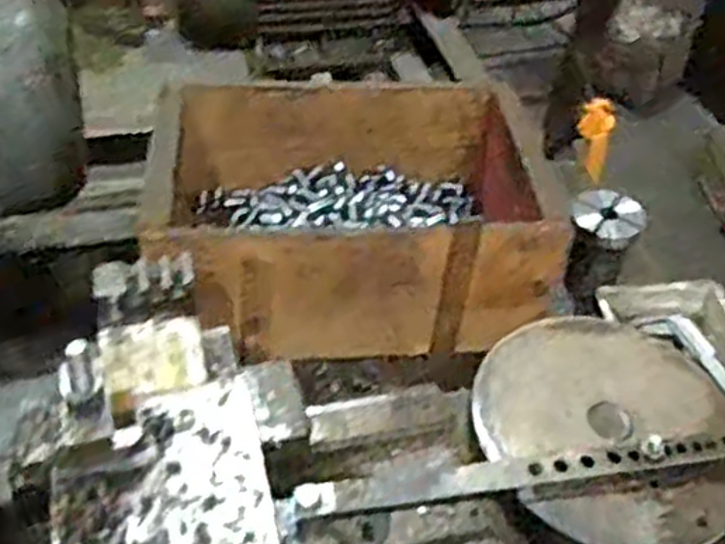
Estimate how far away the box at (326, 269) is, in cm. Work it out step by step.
Endpoints: (139, 225), (572, 228)
Actual size ~ 41.6 cm
Size in pixels = sqrt((572 - 139)**2 + (228 - 225)**2) = 433 px
Focal length ~ 890 px
Depth = focal length * actual size / size in pixels = 890 * 41.6 / 433 = 85.5 cm
